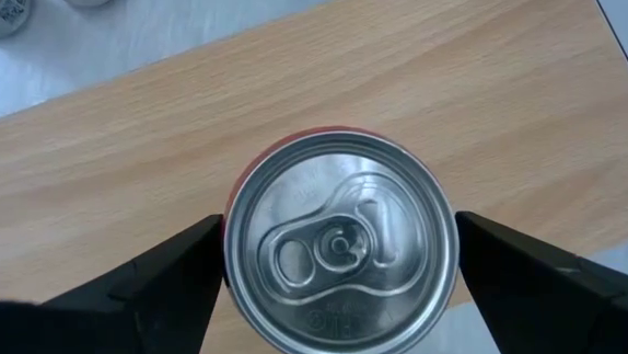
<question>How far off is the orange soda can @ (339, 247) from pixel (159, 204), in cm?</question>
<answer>15.1 cm</answer>
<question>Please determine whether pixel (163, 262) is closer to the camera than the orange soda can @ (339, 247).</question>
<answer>yep</answer>
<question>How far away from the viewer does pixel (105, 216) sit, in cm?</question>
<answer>20.8 cm</answer>
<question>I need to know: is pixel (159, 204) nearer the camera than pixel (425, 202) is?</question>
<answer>nope</answer>
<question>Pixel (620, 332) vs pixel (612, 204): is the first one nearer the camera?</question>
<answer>yep</answer>
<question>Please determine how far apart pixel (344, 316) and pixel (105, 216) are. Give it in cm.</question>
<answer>17.6 cm</answer>
